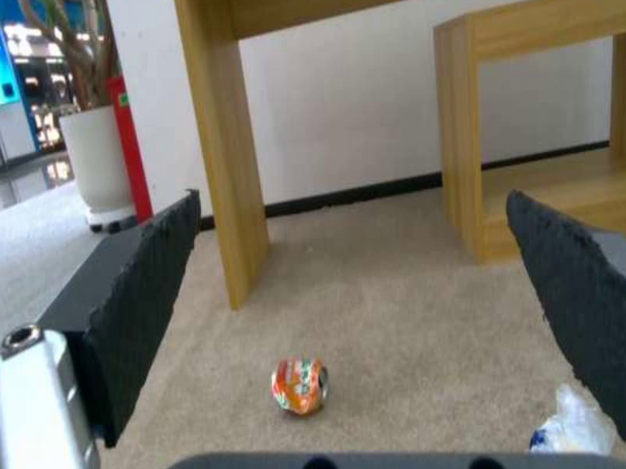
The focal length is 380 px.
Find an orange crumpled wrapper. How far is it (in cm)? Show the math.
Position in the image: (300, 385)
Endpoints: (270, 385), (327, 388)
Apparent size = √((327 − 270)² + (388 − 385)²) = 57 px
Real size ≈ 9.9 cm
Depth = focal length × real size ÷ apparent size = 380 × 9.9 ÷ 57 = 66.0 cm
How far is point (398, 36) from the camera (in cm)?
141.6
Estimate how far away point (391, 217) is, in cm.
132.2
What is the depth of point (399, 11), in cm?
140.1
